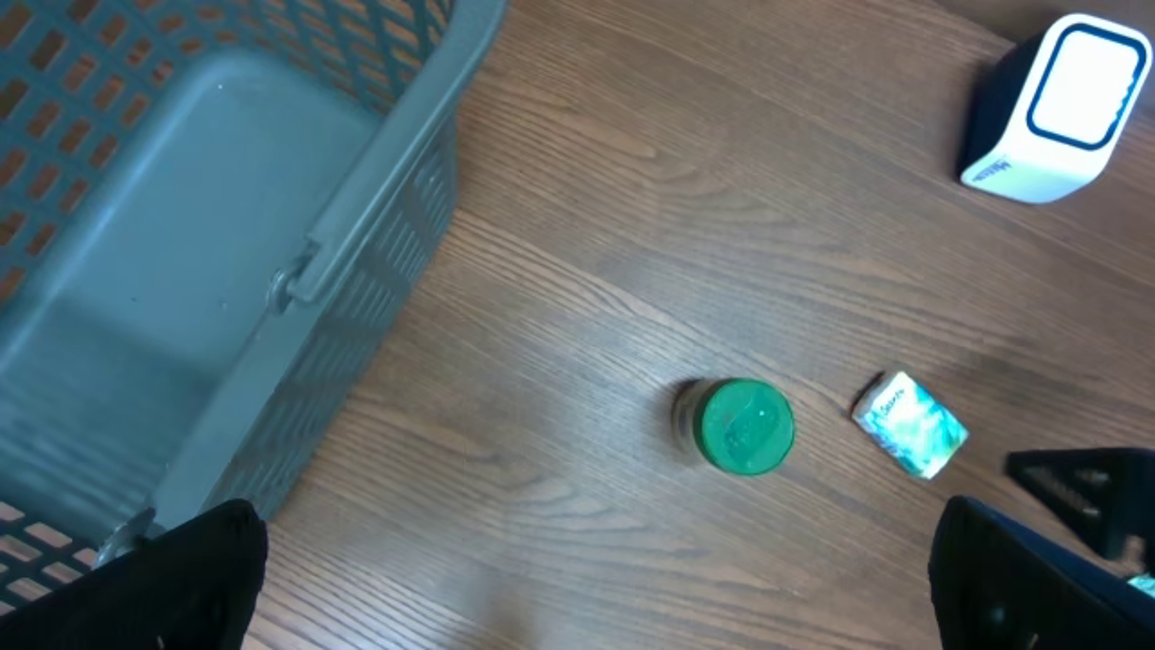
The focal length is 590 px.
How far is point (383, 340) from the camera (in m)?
0.463
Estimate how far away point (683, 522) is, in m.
0.468
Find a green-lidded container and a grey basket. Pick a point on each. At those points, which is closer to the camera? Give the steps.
Green-lidded container: pixel (731, 412), depth ≈ 39.4 cm
Grey basket: pixel (230, 163), depth ≈ 46.5 cm
Compare the depths: 39.4 < 46.5
Answer: green-lidded container
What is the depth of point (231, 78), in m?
0.473
